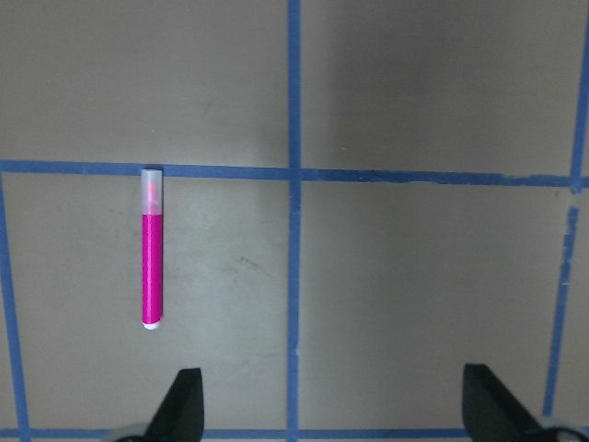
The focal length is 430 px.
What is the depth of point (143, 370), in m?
0.381
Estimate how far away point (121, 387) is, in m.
0.383
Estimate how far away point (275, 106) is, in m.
0.343
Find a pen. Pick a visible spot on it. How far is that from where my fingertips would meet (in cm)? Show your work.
Where the fingertips would meet: at (330, 375), depth ≈ 16.0 cm
Pen: at (152, 261), depth ≈ 35.7 cm
Forward = object depth - fingertip depth = 35.7 - 16.0 = 19.7 cm
Right of the fingertips ≈ -13.3 cm
Down from the fingertips ≈ -2.5 cm
Total distance = sqrt(forward^2 + right^2 + down^2) = sqrt(19.7^2 + (-13.3)^2 + (-2.5)^2) = 23.9 cm
